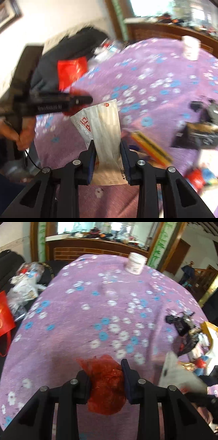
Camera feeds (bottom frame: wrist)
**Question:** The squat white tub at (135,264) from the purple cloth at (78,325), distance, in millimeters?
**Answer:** The distance is about 428 mm.

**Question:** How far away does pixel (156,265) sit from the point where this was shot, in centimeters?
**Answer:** Estimated at 112.2 cm.

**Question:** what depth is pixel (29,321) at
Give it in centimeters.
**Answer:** Approximately 19.3 cm.

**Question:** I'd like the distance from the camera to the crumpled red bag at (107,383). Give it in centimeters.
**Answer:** That's 8.7 cm.

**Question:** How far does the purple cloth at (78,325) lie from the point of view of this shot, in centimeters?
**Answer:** Approximately 22.0 cm.

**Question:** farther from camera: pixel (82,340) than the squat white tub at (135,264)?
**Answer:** No

